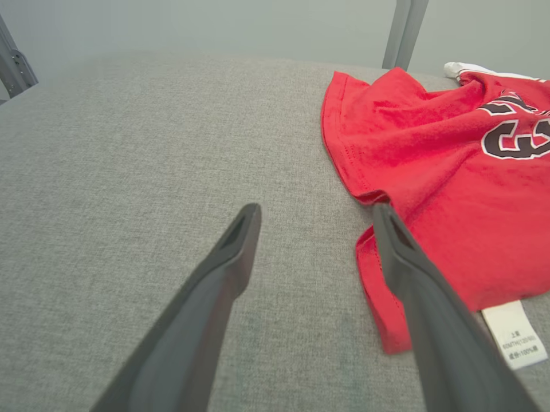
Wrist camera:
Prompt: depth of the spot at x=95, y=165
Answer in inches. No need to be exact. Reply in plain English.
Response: The depth is 9 in.

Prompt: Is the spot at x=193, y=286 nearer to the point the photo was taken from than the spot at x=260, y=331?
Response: Yes

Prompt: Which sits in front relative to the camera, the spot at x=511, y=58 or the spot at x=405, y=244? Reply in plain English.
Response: The spot at x=405, y=244 is closest.

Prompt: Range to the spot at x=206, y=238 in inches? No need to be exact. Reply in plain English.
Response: Close to 7 in.

